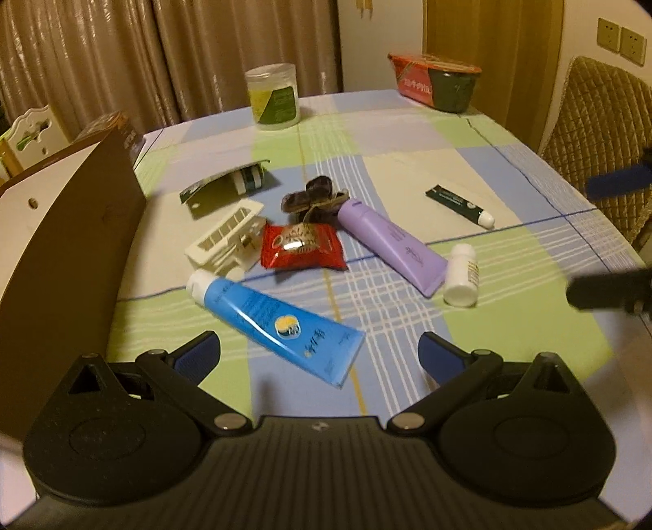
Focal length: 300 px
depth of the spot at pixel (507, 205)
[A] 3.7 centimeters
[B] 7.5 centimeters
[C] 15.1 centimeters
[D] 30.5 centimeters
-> D
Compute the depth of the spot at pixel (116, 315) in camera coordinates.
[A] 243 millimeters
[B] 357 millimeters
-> A
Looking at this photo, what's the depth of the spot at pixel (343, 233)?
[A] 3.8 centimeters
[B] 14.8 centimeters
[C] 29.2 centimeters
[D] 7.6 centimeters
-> C
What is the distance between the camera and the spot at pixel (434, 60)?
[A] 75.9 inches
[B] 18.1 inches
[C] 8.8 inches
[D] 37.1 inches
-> B
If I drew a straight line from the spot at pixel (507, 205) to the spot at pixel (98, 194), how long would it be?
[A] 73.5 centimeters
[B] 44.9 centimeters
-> B
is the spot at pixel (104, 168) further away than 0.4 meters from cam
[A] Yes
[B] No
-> B
